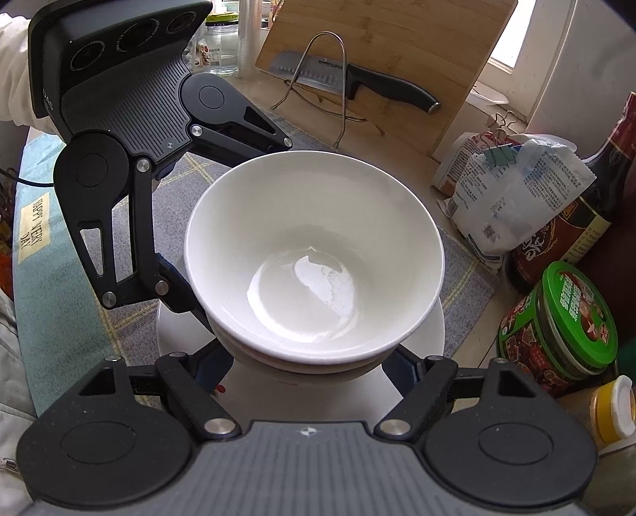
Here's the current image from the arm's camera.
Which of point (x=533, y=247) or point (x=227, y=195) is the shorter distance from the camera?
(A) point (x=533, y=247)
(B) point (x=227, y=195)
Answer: B
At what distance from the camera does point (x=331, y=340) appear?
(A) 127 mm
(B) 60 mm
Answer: A
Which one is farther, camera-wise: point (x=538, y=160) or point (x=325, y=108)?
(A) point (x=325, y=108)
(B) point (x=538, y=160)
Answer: A
